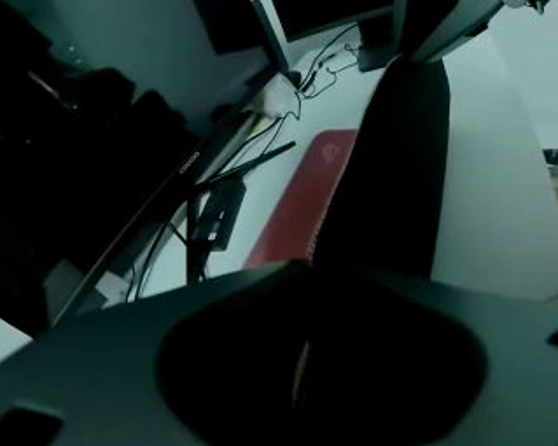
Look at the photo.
Which has the larger distance to the camera, the point at (516, 97) or the point at (310, 30)?
1: the point at (310, 30) 2: the point at (516, 97)
1: the point at (310, 30)
In this image, which is closer: the point at (450, 214) or the point at (324, 58)?
1: the point at (324, 58) 2: the point at (450, 214)
2: the point at (450, 214)
does the point at (231, 198) sit further than 20 centimetres away from the lens
1: No 2: Yes
2: Yes
What's the range from the camera to the point at (133, 65)?
1: 13 centimetres 2: 42 centimetres 3: 19 centimetres 4: 28 centimetres
4: 28 centimetres
If I'm looking through this camera, how far away is the point at (305, 242)?
1: 16 centimetres 2: 35 centimetres 3: 163 centimetres 4: 76 centimetres
2: 35 centimetres
I'd like to know the distance between the point at (305, 242) and the point at (310, 30).
1: 25 centimetres 2: 53 centimetres
2: 53 centimetres
